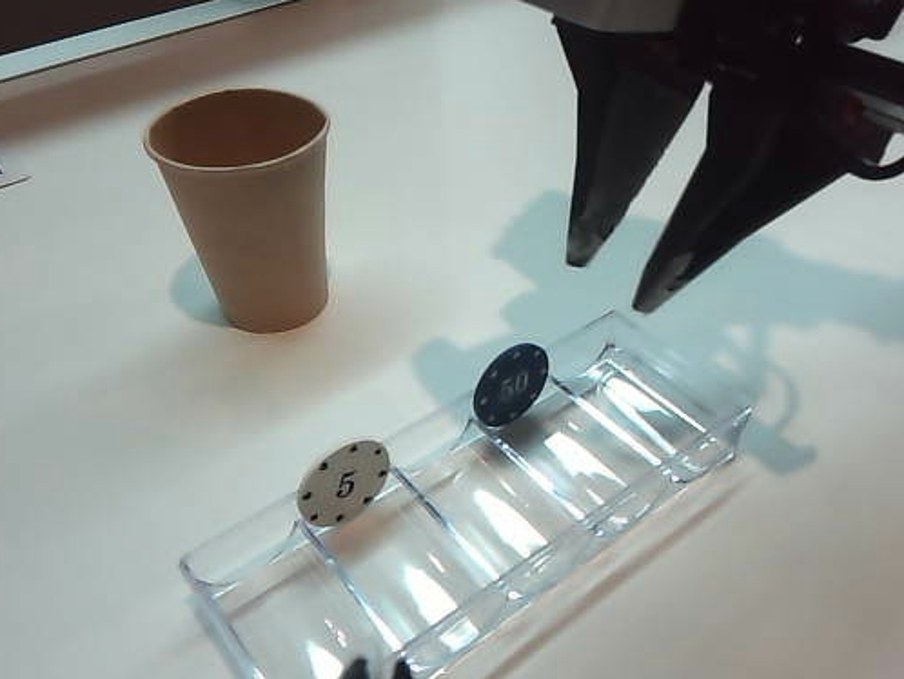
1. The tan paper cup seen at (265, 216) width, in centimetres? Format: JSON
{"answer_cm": 6.1}
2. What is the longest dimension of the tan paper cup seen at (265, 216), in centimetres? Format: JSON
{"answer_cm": 10.5}
